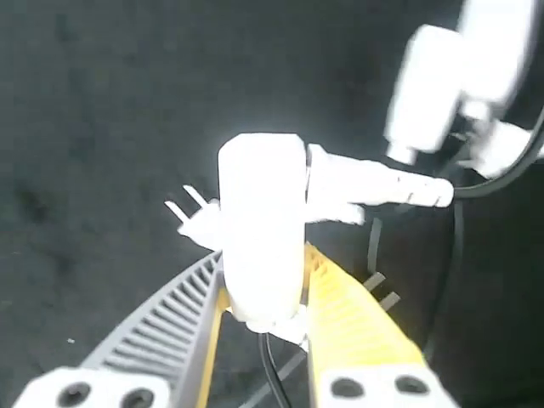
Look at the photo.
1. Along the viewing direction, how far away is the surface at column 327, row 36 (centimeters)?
20 centimeters
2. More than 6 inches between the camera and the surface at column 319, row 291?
No
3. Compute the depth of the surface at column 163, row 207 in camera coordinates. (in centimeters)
21 centimeters
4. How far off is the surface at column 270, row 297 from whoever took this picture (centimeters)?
11 centimeters
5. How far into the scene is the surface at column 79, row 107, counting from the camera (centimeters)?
21 centimeters
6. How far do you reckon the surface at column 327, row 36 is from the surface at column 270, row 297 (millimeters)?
142 millimeters
